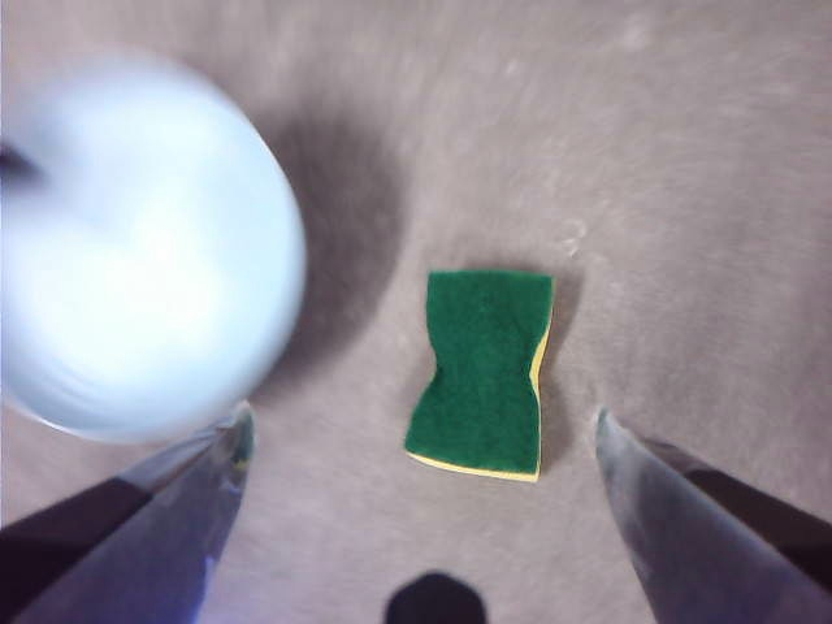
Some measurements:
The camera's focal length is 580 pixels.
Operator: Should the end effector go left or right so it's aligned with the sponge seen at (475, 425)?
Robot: The answer is right.
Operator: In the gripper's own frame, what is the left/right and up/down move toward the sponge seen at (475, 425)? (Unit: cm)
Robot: Go 2cm right and 8cm down.
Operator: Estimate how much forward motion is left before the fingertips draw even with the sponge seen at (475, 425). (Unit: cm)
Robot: About 13cm along the axis.
